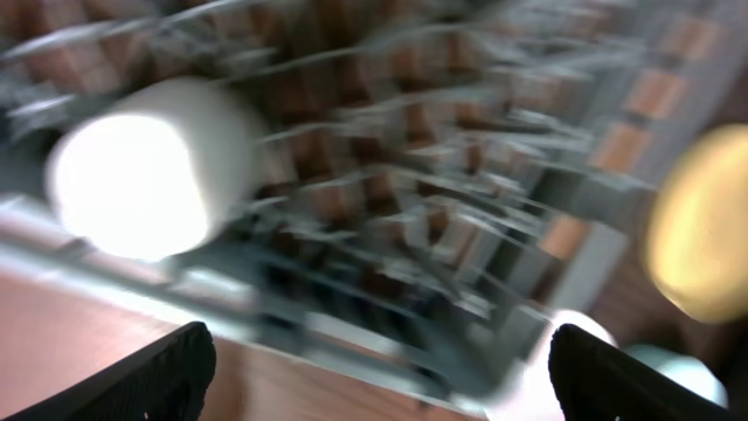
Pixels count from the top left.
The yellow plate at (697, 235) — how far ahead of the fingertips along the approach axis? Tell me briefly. About 10.4 inches, forward only.
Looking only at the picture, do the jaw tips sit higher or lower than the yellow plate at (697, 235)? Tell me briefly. In the picture, the jaw tips appear lower than the yellow plate at (697, 235).
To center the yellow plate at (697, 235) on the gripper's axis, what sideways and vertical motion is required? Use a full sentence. It's 12.9 inches right and 4.7 inches down in the gripper's frame.
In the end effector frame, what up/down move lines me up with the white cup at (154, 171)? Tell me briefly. Jog 1.0 inches up.
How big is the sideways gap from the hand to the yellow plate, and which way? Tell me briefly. Best guess: 12.9 inches right.
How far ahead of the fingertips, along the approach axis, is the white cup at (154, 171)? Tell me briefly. Roughly 2.3 inches.
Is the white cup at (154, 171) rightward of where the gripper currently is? No
